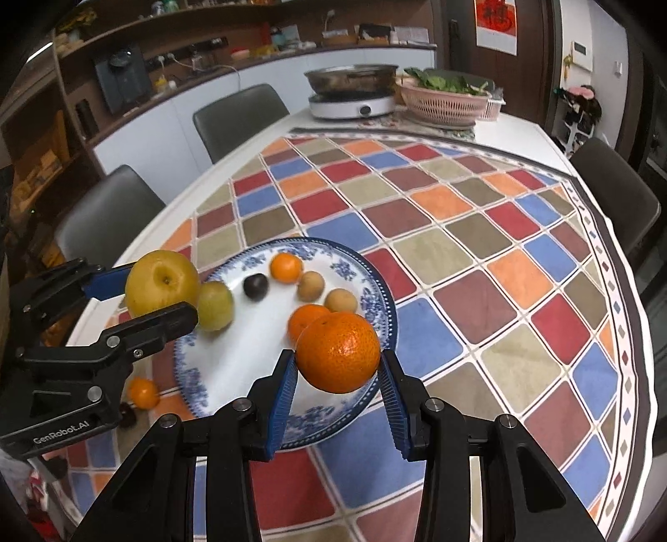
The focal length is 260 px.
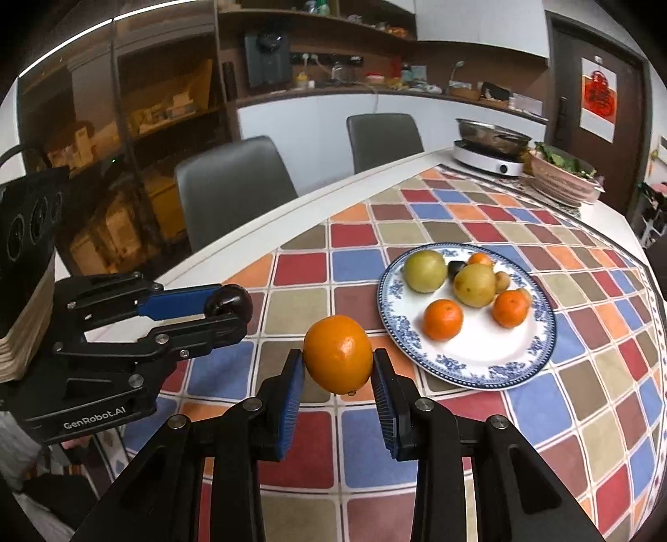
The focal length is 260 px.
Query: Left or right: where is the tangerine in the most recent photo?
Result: right
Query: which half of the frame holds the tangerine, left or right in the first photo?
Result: left
